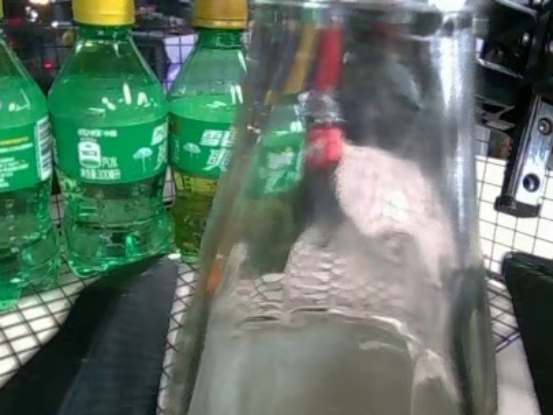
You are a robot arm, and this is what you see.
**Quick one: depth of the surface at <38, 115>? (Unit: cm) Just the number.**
26.9

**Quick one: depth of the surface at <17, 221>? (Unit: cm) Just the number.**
27.2

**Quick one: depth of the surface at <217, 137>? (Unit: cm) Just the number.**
30.9

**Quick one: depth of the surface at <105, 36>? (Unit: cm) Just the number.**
27.5

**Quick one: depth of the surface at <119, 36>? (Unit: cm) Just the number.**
27.9

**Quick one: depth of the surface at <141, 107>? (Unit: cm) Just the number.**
28.5

